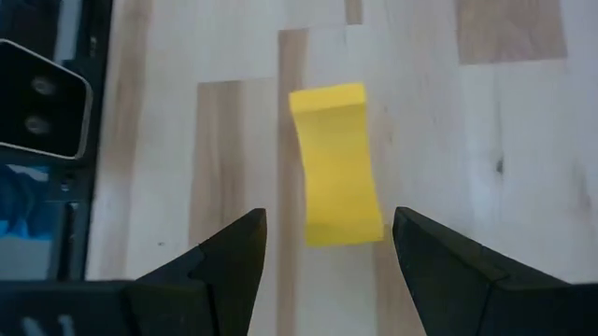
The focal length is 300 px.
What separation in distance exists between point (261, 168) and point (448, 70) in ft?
0.329

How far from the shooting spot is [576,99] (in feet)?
0.434

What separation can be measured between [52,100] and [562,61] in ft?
0.757

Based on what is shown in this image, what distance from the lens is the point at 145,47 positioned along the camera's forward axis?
16.8 centimetres

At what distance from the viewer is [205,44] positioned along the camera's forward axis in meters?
0.163

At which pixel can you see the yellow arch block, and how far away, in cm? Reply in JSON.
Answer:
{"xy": [336, 164], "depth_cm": 12.6}

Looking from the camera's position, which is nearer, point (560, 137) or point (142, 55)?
point (560, 137)

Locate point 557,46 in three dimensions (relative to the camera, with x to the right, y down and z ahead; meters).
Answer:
(0.117, -0.056, 0.137)

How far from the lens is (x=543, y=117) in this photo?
133 millimetres

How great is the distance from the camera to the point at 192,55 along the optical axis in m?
0.163

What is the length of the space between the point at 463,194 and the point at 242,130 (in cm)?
10.7

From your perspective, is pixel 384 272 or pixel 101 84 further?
pixel 101 84

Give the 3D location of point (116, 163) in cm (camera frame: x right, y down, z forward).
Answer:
(-9.7, -0.4, 15.8)

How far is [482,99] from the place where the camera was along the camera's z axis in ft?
0.453

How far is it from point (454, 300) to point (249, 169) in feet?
0.340

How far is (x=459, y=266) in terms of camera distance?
0.067 meters

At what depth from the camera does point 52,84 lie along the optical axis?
13.5 cm
